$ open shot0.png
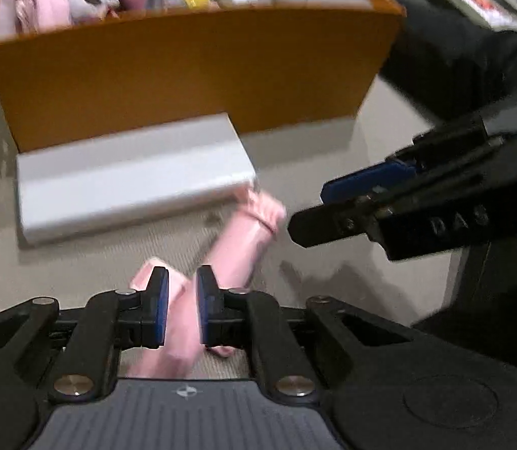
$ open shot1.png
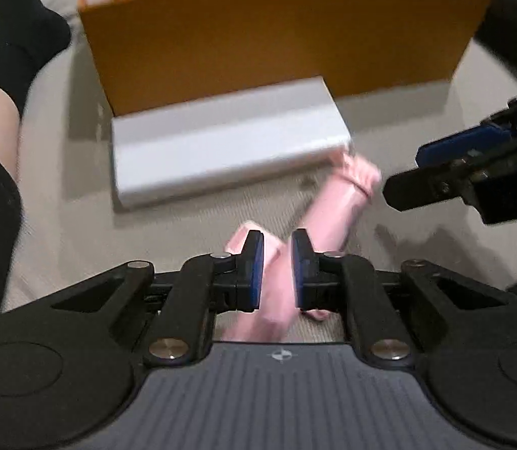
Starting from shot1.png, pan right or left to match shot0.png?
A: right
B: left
A: right
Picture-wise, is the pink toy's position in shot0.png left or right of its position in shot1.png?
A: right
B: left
B: left
